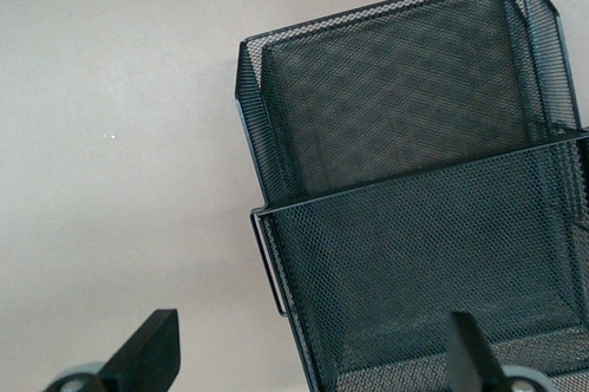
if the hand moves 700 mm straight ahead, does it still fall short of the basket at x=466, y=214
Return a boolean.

false

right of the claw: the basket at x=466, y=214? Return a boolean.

true

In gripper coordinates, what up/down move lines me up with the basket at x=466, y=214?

35 mm down

